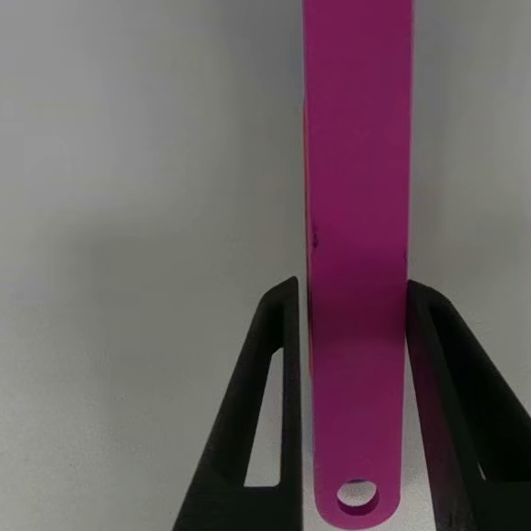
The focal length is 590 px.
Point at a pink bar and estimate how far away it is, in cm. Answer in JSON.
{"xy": [358, 30], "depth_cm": 9.9}
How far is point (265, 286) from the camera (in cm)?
13.7
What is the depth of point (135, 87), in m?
0.127
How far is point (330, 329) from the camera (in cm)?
11.7
